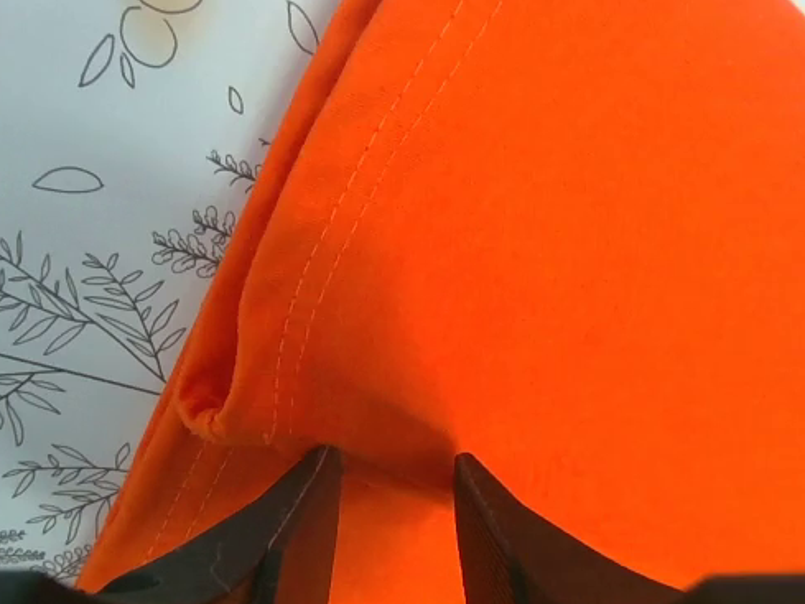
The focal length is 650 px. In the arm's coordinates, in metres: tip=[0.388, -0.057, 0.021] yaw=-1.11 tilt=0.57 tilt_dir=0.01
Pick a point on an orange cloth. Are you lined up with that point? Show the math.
Orange cloth: pixel (598, 241)
Going straight down, the gripper lands at: (388, 461)
Offset right in the image ~ 0.048 m
Offset up in the image ~ 0.050 m
Image right, in the arm's axes = (cos(yaw), sin(yaw)) = (cos(-1.11), sin(-1.11)) = (0.445, -0.896)
Image up, in the arm's axes = (-sin(yaw), cos(yaw)) = (0.896, 0.445)
Move = offset right * image right + offset up * image up = 0.048 * (0.445, -0.896) + 0.050 * (0.896, 0.445) = (0.066, -0.021) m
Target = tip + move = (0.388, -0.057) + (0.066, -0.021) = (0.454, -0.078) m
Length of the move = sqrt(0.066**2 + (-0.021)**2) = 0.069 m
Lined up (within 0.02 m)? 0.069 >= 0.02, so no
